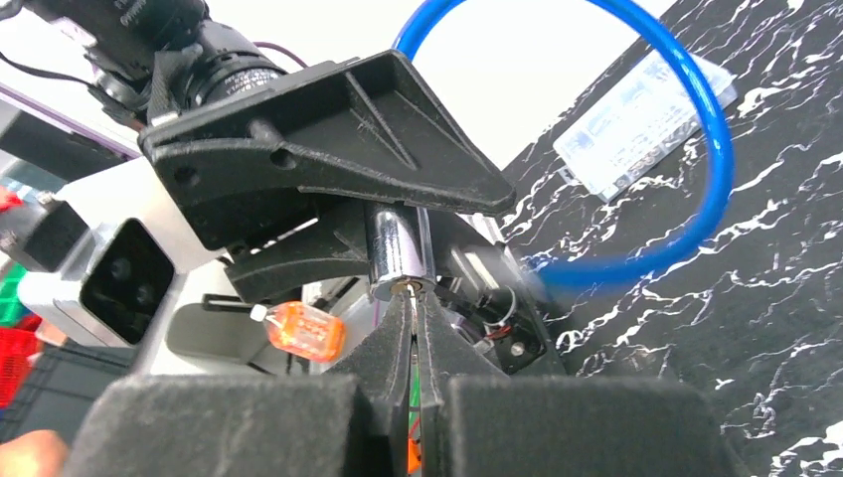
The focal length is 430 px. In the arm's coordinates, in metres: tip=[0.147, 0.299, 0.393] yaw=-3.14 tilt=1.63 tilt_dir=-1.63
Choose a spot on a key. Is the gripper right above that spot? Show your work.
Key: pixel (412, 298)
Where the gripper would land: (416, 298)
Offset right in the picture ≈ 0.007 m
Offset up in the picture ≈ -0.009 m
Picture right, in the arm's axes = (cos(yaw), sin(yaw)) = (cos(-3.14), sin(-3.14)) = (-1.000, -0.002)
Picture up, in the arm's axes = (-sin(yaw), cos(yaw)) = (0.002, -1.000)
Move = offset right × picture right + offset up × picture up = 0.007 × (-1.000, -0.002) + (-0.009) × (0.002, -1.000) = (-0.007, 0.009) m
Goal = tip + move = (0.147, 0.299) + (-0.007, 0.009) = (0.140, 0.308) m
Length of the move = √((-0.007)² + 0.009²) = 0.011 m
Lined up (within 0.02 m)? 0.011 < 0.02, so yes
